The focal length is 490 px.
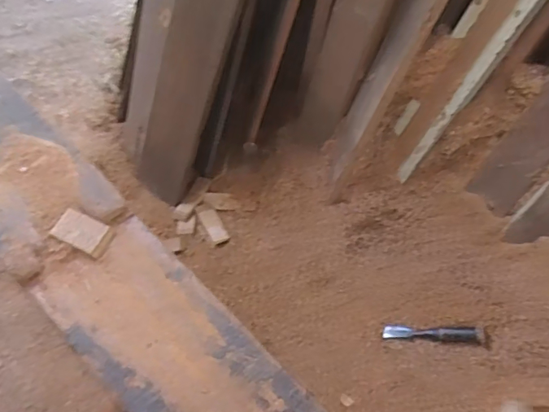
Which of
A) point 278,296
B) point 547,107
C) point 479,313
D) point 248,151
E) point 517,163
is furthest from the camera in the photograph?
point 248,151

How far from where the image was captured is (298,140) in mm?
1362

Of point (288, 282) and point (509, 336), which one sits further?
point (288, 282)

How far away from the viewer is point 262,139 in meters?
1.435

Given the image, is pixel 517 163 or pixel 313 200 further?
pixel 313 200

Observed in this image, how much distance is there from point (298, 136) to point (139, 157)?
0.534m

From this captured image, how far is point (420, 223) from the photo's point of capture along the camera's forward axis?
1.179 meters

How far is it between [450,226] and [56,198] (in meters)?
0.835

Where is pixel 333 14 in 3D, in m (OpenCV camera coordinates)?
(0.130, -0.419, 1.071)

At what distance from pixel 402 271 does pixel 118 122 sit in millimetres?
1151

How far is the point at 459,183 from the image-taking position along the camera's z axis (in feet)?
3.635

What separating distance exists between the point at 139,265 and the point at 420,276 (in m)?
0.723

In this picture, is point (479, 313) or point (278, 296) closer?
point (479, 313)

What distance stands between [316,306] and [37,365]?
77.8 centimetres

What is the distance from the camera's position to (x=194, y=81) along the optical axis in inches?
47.94

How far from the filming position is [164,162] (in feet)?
4.729

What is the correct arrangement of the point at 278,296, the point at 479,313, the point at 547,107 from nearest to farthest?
the point at 547,107 → the point at 479,313 → the point at 278,296

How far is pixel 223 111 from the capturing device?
1380 millimetres

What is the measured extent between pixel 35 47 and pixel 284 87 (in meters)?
1.209

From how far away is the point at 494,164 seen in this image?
102.2cm

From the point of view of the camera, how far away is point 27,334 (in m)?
1.413

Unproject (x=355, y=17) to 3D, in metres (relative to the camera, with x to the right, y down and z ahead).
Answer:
(0.173, -0.399, 1.036)

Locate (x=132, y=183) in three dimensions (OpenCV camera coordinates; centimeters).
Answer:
(-45.2, -7.1, 160.3)
